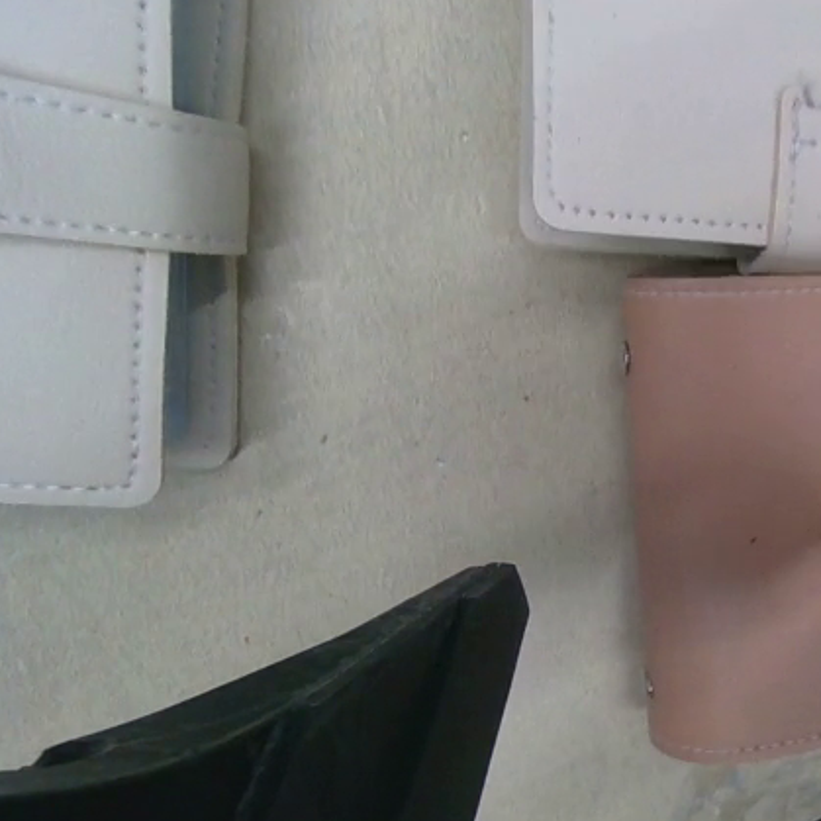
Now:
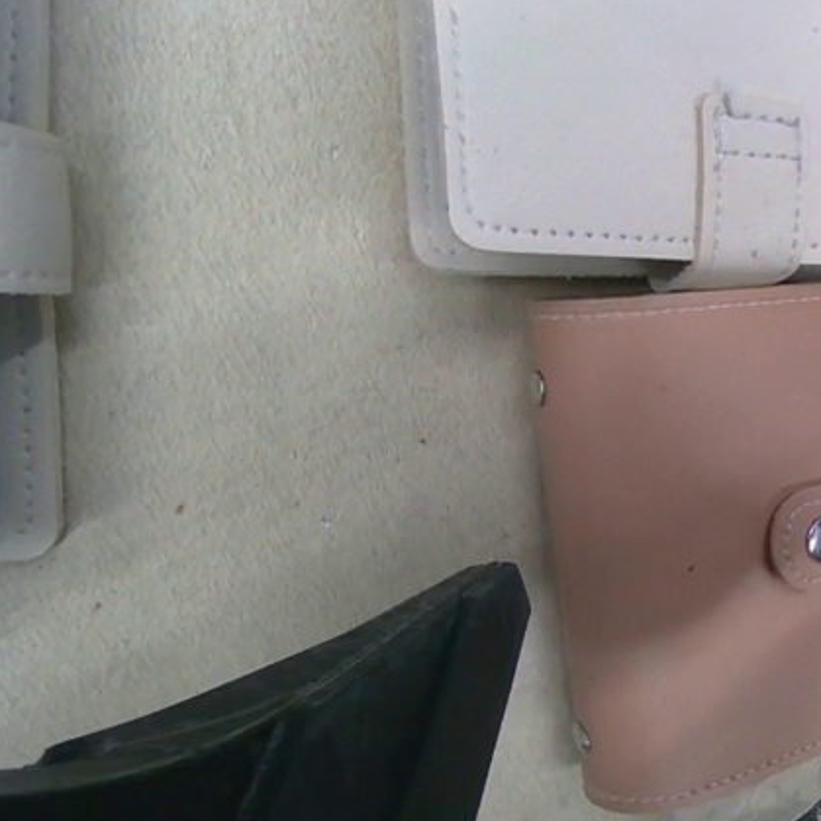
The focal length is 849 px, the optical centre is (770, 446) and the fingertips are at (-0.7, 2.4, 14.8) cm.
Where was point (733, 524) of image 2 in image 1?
[798, 502]
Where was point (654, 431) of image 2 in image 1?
[725, 407]
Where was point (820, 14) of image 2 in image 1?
out of view
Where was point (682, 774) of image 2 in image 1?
[739, 732]
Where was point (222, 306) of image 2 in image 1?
[365, 269]
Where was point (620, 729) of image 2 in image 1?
[681, 683]
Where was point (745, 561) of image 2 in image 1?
[808, 539]
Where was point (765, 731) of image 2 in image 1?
[820, 705]
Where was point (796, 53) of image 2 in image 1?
out of view
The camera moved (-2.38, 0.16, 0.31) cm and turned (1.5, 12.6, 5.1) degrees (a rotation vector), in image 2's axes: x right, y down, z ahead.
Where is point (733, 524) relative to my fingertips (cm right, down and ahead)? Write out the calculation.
Same point in image 1: (798, 502)
Lens distortion: small
Corrected for the turn = (798, 502) rotated by (-1.5, -12.6, -5.1) degrees = (616, 531)
Parallax in x = 616 - 733 = -117 px
Pixels from centre = 616 - 770 = -154 px
Depth = (focal length × move right - pixels from centre × move ahead) / parallax = (849 × (-2.38) - (-154) × 0.31) / (-117) = (-2020.62 - (-47.74)) / (-117) = -1972.88 / (-117) = 16.9 cm
Right of the camera = (x - centre x) × depth / focal length = (733 - 770) × 16.9 / 849 = -0.7 cm
Down from the camera = (y - centre y) × depth / focal length = (524 - 446) × 16.9 / 849 = 1.6 cm
From the fingertips = (right, down, depth) - fingertips = (-0.7, 1.6, 16.9) - (-0.7, 2.4, 14.8) = (0.0, -0.8, 2.1) cm
Between the fingers? no
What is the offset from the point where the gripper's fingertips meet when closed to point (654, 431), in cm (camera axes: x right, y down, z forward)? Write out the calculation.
Same point in image 1: (725, 407)
Lens distortion: small
Corrected for the turn = (725, 407) rotated by (-1.5, -12.6, -5.1) degrees = (530, 441)
Parallax in x = 530 - 654 = -124 px
Pixels from centre = 530 - 770 = -240 px
Depth = (focal length × move right - pixels from centre × move ahead) / parallax = (849 × (-2.38) - (-240) × 0.31) / (-124) = (-2020.62 - (-74.4)) / (-124) = -1946.22 / (-124) = 15.7 cm
Right of the camera = (x - centre x) × depth / focal length = (654 - 770) × 15.7 / 849 = -2.1 cm
Down from the camera = (y - centre y) × depth / focal length = (431 - 446) × 15.7 / 849 = -0.3 cm
From the fingertips = (right, down, depth) - fingertips = (-2.1, -0.3, 15.7) - (-0.7, 2.4, 14.8) = (-1.4, -2.7, 0.9) cm
Between the fingers? no
